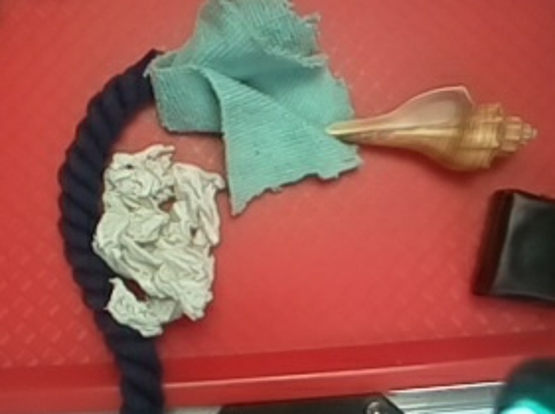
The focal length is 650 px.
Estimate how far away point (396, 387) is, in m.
0.266
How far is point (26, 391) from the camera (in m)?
0.266
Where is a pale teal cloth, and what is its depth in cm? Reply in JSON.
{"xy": [249, 95], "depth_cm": 25.9}
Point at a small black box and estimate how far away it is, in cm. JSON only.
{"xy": [540, 249], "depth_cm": 26.5}
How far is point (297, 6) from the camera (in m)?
0.288
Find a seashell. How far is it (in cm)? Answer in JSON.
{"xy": [441, 129], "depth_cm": 26.8}
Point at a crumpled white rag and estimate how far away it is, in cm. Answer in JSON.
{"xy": [158, 237], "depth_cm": 26.6}
